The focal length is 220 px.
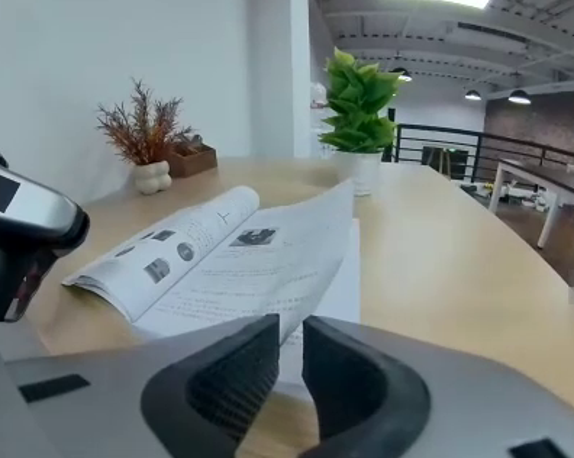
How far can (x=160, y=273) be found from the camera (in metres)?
0.182

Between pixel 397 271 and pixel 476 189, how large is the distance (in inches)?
152.17

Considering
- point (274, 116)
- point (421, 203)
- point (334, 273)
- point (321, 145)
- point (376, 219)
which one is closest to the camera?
point (334, 273)

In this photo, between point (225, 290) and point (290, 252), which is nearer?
point (225, 290)

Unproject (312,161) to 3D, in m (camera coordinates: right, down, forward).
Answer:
(0.102, -0.272, 0.856)

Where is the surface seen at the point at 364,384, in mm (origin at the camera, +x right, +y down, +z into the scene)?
(27, 55, 67)

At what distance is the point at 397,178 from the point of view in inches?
23.62

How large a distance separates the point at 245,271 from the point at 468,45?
5.596m

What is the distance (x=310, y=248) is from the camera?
257 mm

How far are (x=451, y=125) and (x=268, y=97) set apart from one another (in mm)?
5045

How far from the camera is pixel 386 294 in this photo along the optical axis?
0.205 metres

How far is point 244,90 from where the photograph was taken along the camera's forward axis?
119.3 cm

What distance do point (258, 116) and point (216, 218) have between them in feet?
4.400

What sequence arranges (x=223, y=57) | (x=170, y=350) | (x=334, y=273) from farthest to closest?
(x=223, y=57) > (x=334, y=273) > (x=170, y=350)

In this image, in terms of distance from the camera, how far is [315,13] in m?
2.465

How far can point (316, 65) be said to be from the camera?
9.572ft

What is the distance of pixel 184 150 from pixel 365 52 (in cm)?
512.5

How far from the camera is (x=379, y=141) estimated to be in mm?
389

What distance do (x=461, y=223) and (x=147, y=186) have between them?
2.343 feet

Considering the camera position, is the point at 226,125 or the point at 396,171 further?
the point at 226,125

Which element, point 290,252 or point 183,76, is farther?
point 183,76

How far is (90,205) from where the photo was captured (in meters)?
0.490

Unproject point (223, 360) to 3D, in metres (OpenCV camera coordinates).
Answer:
(-0.022, 0.046, 0.071)
